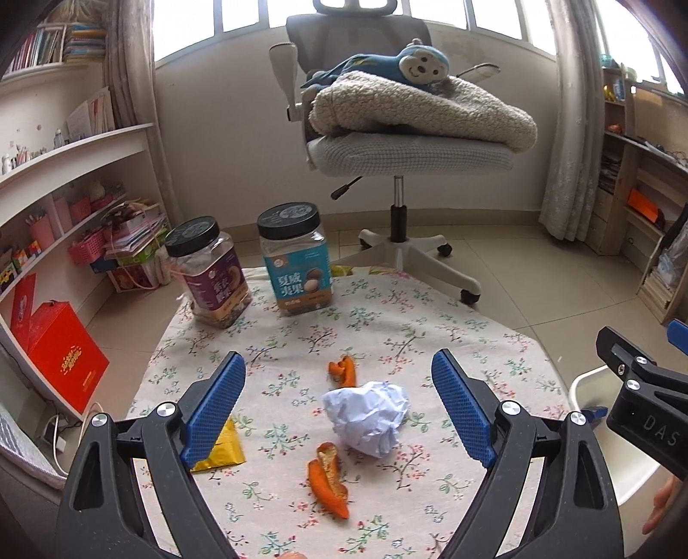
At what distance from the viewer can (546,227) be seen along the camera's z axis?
110.5cm

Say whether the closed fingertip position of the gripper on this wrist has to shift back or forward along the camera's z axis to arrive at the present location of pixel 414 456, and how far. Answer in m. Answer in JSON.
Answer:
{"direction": "forward", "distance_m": 0.101}

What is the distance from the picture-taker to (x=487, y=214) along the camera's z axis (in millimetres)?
1255

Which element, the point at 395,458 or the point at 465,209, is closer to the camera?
the point at 395,458

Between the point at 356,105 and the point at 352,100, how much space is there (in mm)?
12

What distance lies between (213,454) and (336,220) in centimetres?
119.2

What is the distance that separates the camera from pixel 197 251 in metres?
0.35

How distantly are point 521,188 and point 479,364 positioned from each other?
1.36 meters

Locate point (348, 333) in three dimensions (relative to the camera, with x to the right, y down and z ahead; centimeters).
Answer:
(1.5, 7.1, 38.8)

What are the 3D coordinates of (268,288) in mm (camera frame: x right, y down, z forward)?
(-134, 8, 494)

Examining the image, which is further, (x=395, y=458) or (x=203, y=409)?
(x=395, y=458)

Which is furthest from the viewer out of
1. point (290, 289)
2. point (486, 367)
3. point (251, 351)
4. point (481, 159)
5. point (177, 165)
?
point (177, 165)

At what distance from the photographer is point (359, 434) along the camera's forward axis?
21.8cm

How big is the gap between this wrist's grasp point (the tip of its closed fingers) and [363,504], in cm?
19.3

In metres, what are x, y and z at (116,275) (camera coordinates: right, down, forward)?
(-1.141, -0.045, 1.005)

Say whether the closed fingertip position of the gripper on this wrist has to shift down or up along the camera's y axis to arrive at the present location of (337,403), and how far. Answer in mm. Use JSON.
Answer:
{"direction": "down", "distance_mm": 79}

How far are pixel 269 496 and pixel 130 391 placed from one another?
71.2cm

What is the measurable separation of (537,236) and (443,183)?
62.3cm

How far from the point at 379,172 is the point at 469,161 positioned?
0.638 feet

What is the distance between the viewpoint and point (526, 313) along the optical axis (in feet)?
2.39

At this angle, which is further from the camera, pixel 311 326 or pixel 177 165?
pixel 177 165

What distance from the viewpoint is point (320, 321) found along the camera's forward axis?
413 mm

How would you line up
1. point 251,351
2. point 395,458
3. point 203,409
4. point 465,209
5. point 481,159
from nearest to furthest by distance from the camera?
point 203,409 → point 395,458 → point 251,351 → point 481,159 → point 465,209

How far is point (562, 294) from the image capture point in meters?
0.77

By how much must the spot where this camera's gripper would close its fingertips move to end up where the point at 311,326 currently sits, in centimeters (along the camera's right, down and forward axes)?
(-4.1, 2.9, 27.2)

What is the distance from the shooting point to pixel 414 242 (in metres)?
0.89

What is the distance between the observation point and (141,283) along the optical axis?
103.0cm
